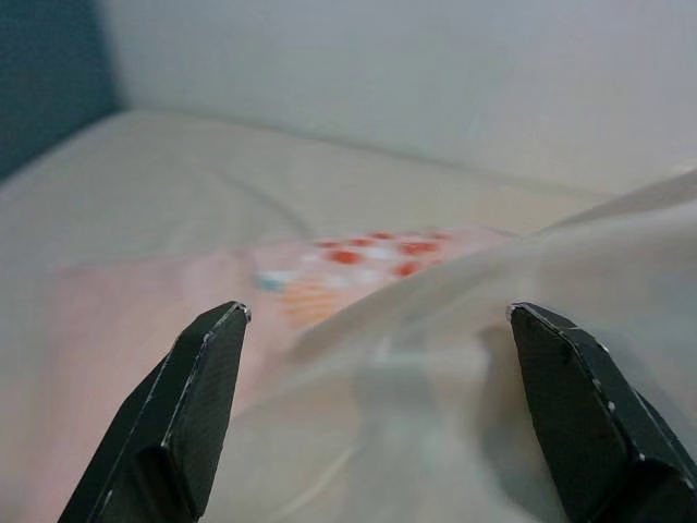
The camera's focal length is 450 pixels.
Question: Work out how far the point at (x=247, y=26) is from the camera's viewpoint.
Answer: 869 mm

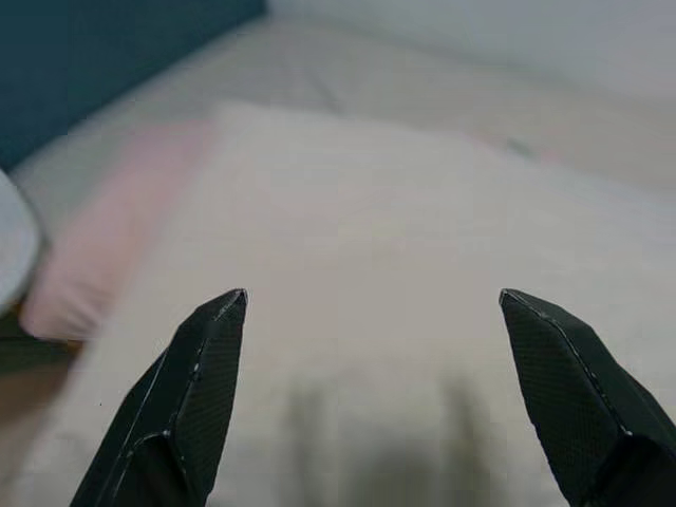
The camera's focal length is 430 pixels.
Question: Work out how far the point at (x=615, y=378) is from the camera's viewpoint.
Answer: 74 mm

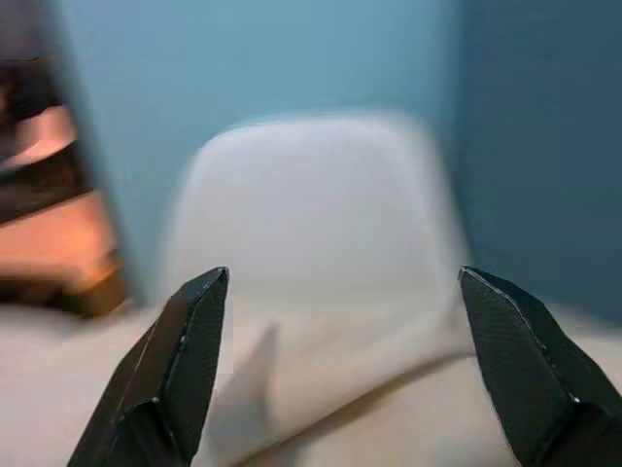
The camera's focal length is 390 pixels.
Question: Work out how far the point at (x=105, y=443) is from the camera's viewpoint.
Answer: 63 mm

